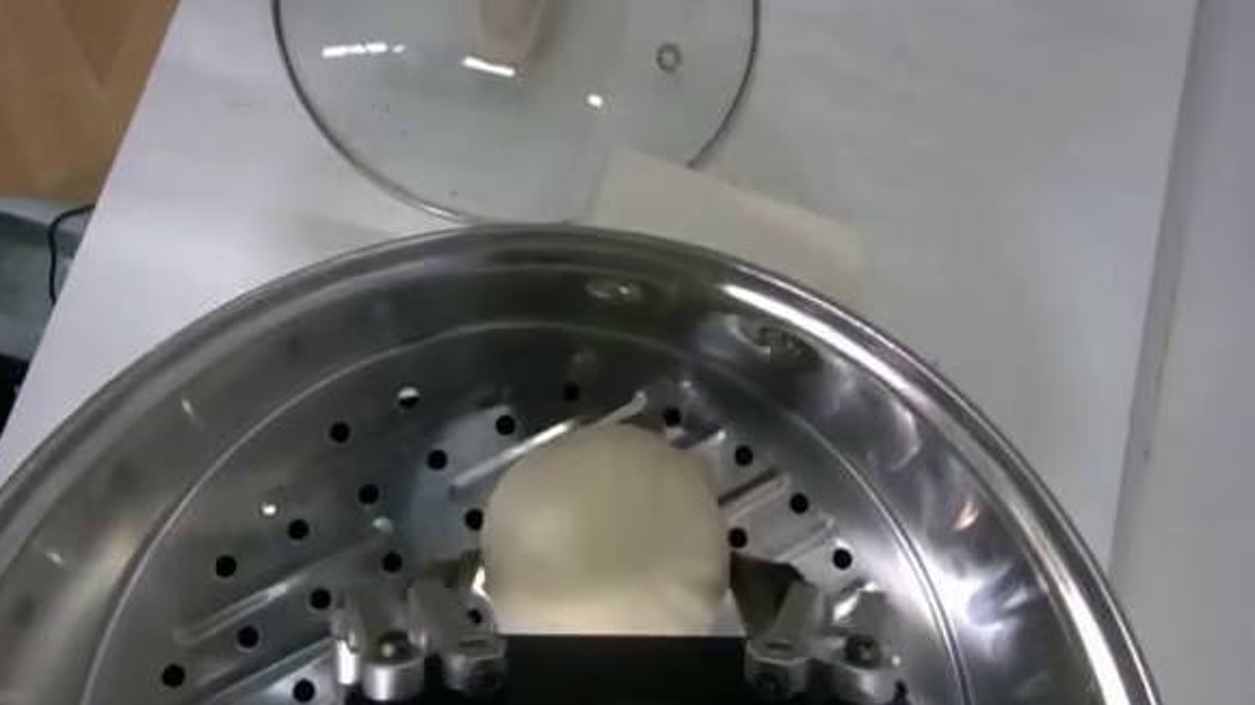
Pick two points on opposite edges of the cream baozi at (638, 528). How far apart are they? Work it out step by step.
Actual size ≈ 8.0 cm
Edges: (481, 528), (725, 528)
Size in pixels = 725 − 481 = 244 px
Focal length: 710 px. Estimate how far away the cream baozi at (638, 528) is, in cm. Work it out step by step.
Depth = focal length × actual size / size in pixels = 710 × 8.0 / 244 = 23.3 cm
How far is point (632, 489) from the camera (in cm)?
22.8
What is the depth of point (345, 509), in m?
0.230
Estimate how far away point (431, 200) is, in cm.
39.7
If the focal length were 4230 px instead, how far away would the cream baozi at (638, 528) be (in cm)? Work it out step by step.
Depth = focal length × actual size / size in pixels = 4230 × 8.0 / 244 = 138.7 cm
